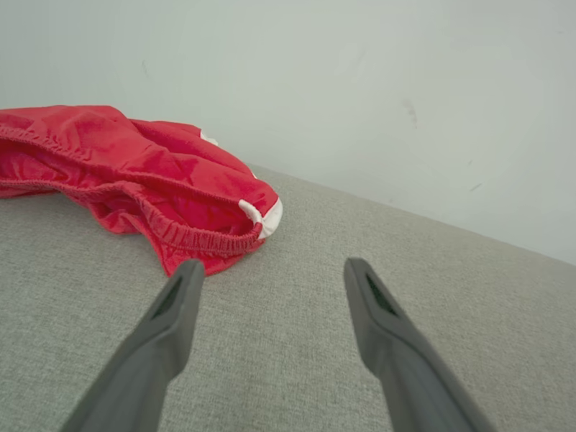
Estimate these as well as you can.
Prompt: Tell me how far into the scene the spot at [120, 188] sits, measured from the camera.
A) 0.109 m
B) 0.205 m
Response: B)

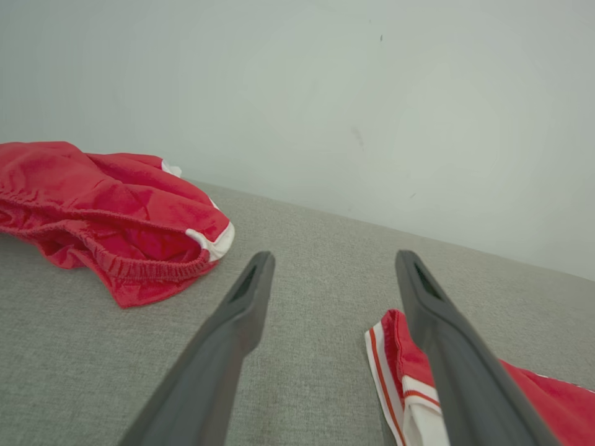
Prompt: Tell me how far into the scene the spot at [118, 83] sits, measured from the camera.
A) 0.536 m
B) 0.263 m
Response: A)

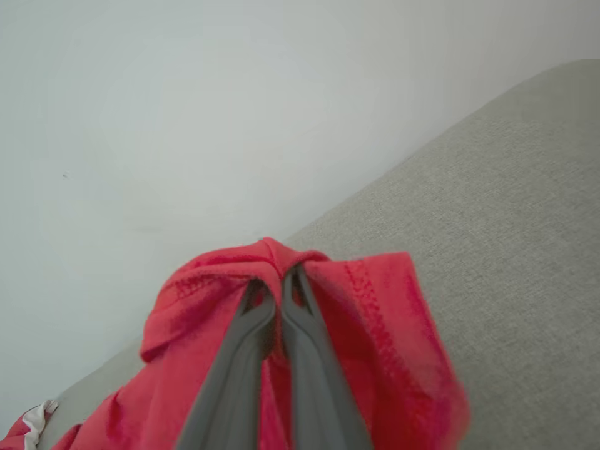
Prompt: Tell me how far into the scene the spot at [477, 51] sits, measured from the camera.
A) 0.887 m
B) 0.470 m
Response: B)

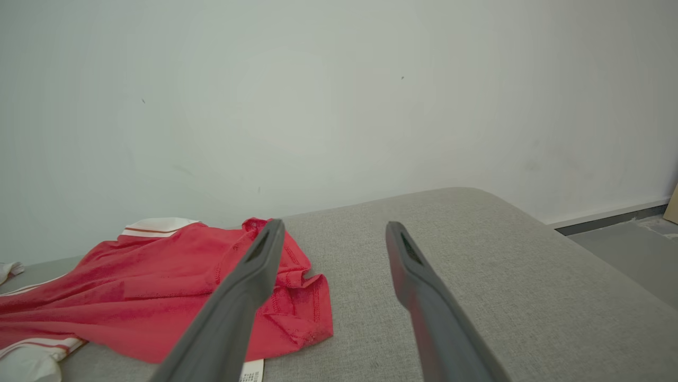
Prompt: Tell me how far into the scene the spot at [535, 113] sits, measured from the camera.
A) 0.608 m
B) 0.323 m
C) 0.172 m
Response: A)

